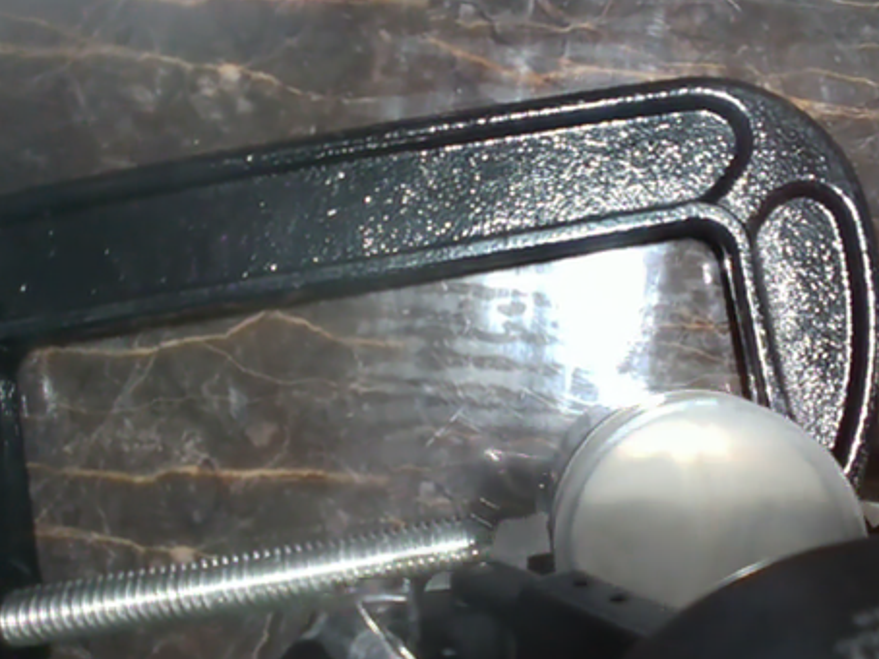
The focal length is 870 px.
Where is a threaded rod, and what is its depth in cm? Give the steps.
Location: (80, 609)
Endpoints: (237, 555), (245, 609)
Span in the image = √((245 − 237)² + (609 − 555)²) = 55 px
Real span ≈ 1.5 cm
Depth = focal length × real span / span in the image = 870 × 1.5 / 55 = 23.7 cm
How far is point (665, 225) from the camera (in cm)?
25.9
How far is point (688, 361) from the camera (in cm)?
26.6
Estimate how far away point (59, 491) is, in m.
0.27
